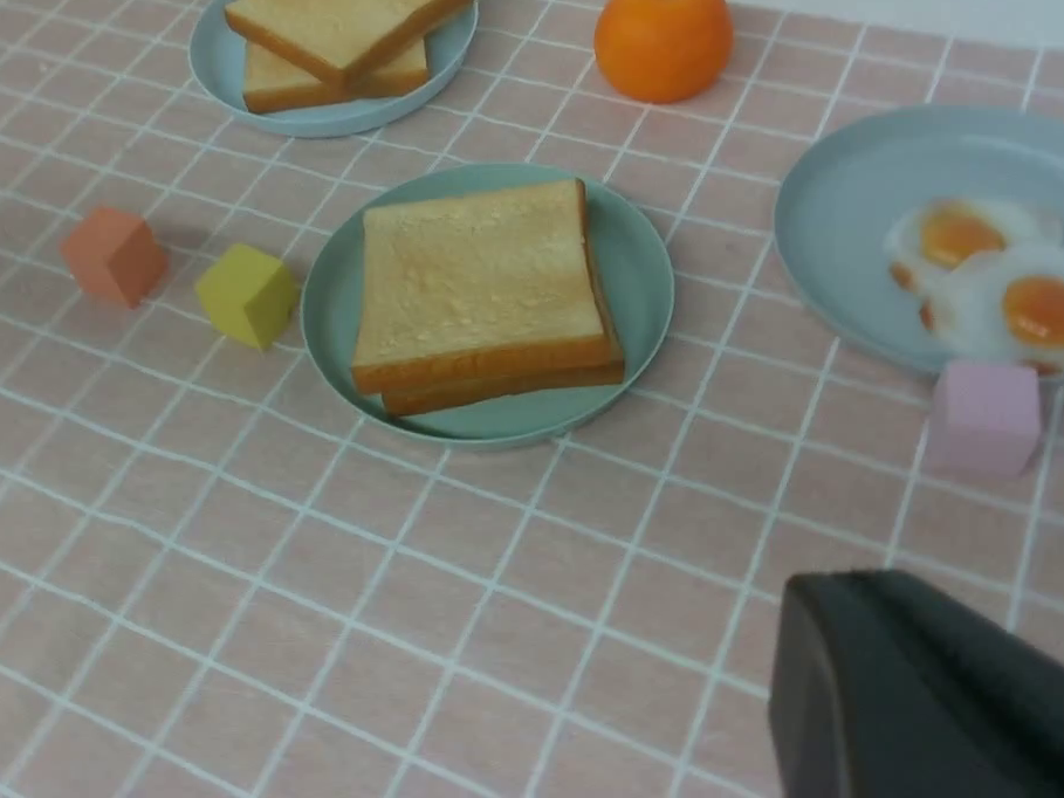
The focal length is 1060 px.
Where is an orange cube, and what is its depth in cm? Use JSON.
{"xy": [112, 252], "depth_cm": 55.7}
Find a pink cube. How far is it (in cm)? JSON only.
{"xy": [987, 407], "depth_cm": 43.2}
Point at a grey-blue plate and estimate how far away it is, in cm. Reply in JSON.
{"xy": [914, 156], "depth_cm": 56.7}
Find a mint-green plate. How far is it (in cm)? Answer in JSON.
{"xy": [508, 421], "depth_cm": 49.9}
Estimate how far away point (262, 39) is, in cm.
66.2
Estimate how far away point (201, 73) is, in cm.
68.1
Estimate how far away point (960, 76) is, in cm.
60.7
